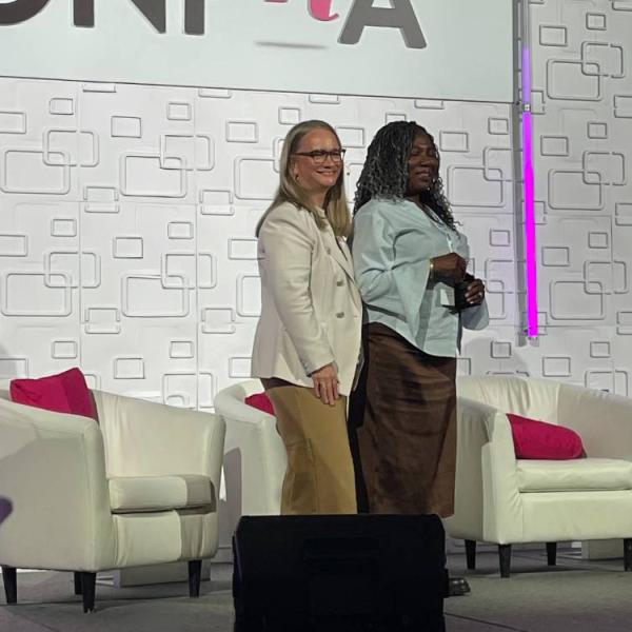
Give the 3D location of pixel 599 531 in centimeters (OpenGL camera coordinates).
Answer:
(105, -80, -516)

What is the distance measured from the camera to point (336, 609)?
2990 millimetres

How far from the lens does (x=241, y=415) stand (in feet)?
16.2

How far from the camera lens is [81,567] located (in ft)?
14.1

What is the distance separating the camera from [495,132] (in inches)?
243

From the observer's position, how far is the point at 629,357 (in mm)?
6324

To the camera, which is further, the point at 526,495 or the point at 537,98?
the point at 537,98

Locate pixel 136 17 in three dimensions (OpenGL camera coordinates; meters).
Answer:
(-0.74, 1.23, -5.75)

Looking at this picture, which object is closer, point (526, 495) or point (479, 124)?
point (526, 495)

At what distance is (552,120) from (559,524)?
200cm

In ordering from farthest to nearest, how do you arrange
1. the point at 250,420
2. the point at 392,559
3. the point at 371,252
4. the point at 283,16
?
the point at 283,16 > the point at 250,420 > the point at 371,252 > the point at 392,559

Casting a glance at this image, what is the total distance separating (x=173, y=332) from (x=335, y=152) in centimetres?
207

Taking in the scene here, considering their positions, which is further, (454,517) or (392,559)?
(454,517)

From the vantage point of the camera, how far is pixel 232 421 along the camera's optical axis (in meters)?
5.11

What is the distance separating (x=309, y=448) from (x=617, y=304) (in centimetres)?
297

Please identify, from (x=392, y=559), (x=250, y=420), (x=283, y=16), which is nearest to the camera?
(x=392, y=559)

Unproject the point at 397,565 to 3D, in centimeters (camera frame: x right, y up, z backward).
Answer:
(18, -54, -303)

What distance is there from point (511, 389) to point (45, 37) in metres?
2.40

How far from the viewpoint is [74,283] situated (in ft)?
18.4

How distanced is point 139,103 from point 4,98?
54cm

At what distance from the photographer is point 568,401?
5.77 metres

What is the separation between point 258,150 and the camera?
5883 mm

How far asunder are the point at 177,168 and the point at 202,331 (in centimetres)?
69
